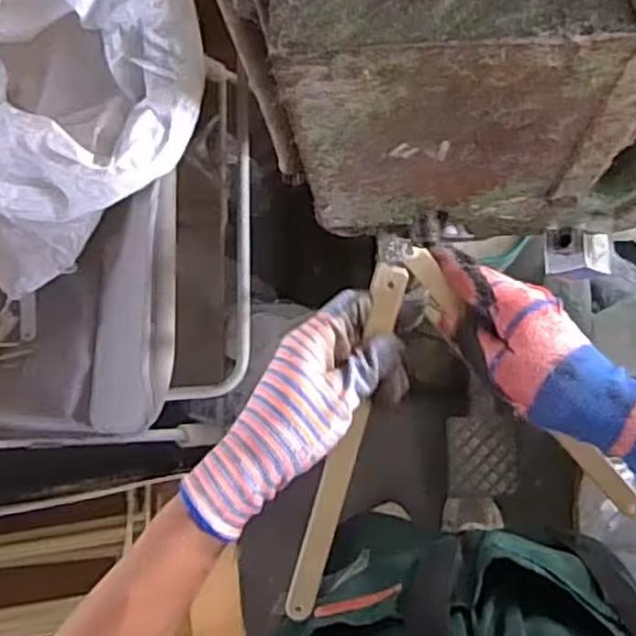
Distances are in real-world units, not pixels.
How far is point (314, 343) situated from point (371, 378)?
0.135 ft

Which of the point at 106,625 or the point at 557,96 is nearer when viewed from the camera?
the point at 557,96

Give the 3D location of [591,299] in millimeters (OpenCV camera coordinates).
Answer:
(595, -42, 1466)

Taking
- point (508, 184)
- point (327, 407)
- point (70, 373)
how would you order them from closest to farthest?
1. point (508, 184)
2. point (327, 407)
3. point (70, 373)

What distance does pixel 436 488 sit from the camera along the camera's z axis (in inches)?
58.02

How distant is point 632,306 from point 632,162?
4.241ft

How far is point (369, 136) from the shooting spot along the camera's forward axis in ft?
0.612

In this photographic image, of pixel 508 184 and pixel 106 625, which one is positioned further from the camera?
pixel 106 625

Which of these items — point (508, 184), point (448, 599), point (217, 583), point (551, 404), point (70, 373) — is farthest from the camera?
point (217, 583)

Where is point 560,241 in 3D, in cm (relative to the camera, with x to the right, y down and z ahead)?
(10.5, -3.3, 29.1)

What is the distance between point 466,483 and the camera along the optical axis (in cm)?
140.4

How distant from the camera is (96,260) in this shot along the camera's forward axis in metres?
0.796

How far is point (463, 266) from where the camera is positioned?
0.424 metres

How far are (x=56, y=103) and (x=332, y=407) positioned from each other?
1.534 feet

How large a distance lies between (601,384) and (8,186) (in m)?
0.555

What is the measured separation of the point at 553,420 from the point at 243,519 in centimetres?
18.2

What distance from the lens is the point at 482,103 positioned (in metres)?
0.166

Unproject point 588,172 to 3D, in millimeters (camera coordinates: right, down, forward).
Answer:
(85, -46, 210)

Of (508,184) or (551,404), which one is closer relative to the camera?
(508,184)

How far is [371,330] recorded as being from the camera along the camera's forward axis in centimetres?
44.3

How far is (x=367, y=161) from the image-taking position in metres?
0.204

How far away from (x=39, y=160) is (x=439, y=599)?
1.623ft

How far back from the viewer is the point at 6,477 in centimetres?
222.6
